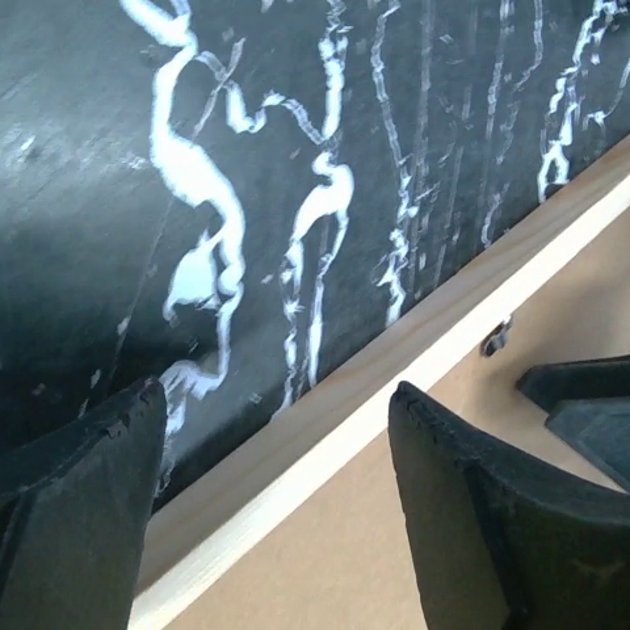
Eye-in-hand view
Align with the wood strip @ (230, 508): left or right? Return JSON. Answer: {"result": "left"}
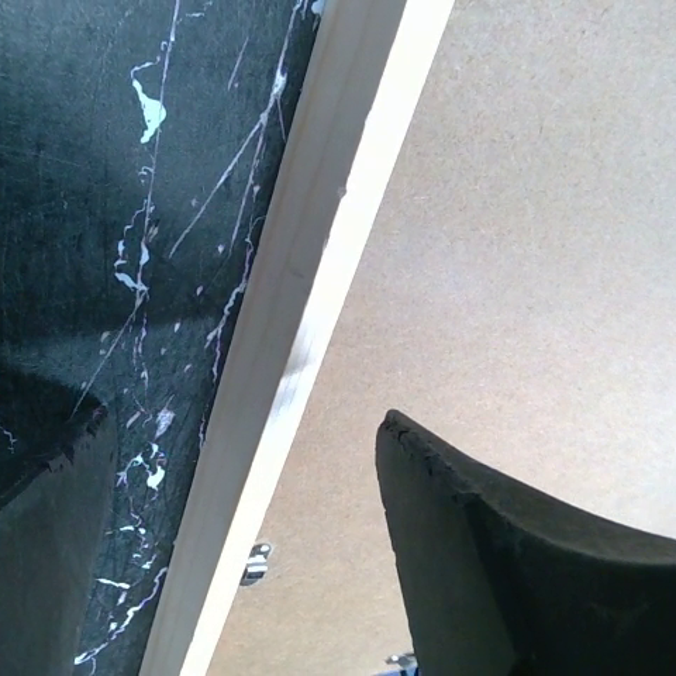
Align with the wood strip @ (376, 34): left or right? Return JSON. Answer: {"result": "right"}
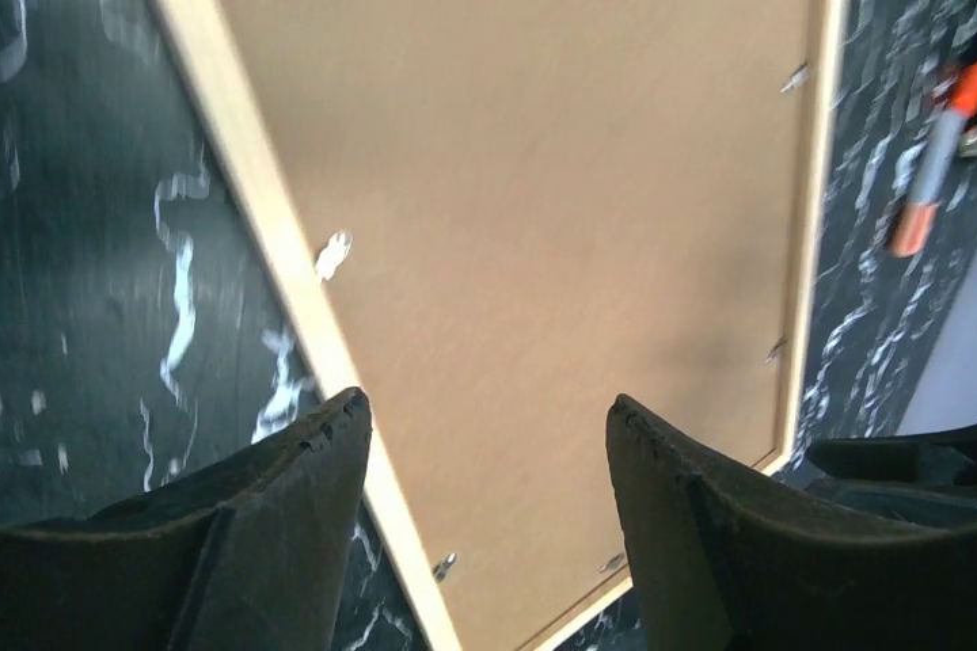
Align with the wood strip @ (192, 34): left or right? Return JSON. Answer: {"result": "left"}
